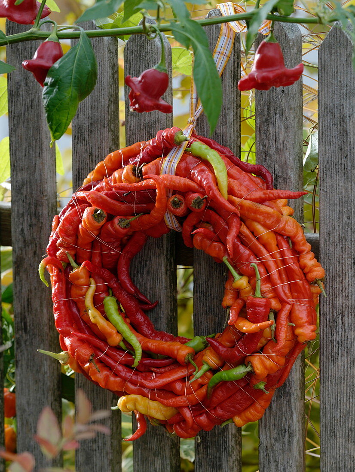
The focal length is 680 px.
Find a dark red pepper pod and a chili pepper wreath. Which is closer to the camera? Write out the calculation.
Dark red pepper pod: at (150, 88), depth: about 87.8 cm
Chili pepper wreath: at (209, 226), depth: about 106.7 cm
Depths: 87.8 < 106.7
Closer to the camera: dark red pepper pod
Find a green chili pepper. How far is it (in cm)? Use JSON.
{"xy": [121, 326], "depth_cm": 110.4}
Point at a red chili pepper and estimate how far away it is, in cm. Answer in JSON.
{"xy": [299, 295], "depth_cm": 102.3}
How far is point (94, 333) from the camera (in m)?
1.137
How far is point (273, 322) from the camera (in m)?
0.996
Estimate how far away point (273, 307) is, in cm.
101.1
